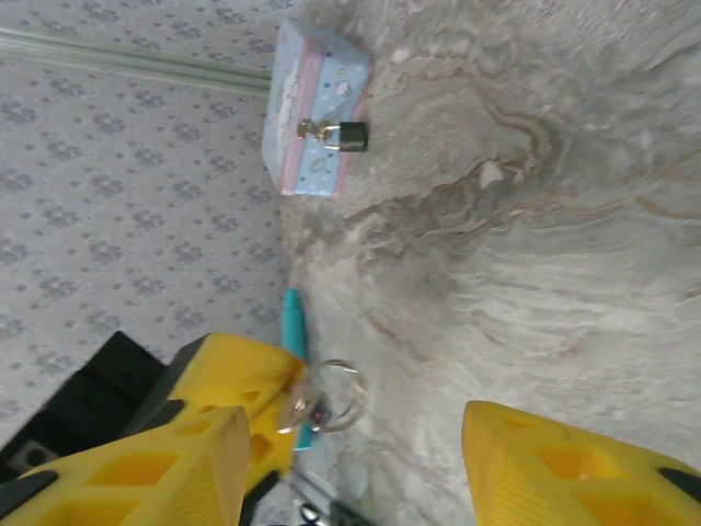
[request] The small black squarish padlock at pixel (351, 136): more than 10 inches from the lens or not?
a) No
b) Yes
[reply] b) Yes
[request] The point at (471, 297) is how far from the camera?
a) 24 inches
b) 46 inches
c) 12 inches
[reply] c) 12 inches
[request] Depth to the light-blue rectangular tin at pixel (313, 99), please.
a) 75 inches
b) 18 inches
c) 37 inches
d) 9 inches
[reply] b) 18 inches
